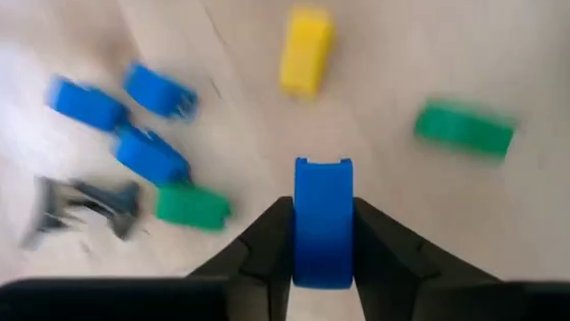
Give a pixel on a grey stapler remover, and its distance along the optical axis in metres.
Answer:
(80, 203), 0.207 metres

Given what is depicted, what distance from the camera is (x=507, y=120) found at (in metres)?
0.147

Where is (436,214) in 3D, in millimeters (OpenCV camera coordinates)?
(73, 26, 157)

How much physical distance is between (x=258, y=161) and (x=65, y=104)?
0.369ft

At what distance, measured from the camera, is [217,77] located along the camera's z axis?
18.4cm

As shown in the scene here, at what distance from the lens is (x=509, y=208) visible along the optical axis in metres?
0.149

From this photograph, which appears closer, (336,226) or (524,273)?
(336,226)

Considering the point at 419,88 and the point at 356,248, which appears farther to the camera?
the point at 419,88

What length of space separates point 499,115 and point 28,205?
287mm

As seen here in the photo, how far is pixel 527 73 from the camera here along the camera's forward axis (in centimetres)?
14.4

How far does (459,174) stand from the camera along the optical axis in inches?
6.05

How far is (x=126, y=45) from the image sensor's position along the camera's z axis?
0.199 m

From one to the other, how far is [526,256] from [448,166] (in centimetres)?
5.4

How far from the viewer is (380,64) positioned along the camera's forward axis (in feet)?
0.527

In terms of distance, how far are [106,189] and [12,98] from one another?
96 mm

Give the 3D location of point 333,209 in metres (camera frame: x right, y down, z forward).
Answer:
(0.014, 0.014, 0.092)

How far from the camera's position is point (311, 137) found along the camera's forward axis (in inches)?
6.75

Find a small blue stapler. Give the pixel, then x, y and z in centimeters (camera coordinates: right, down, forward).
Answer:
(323,194), at (1.1, 1.0, 9.3)
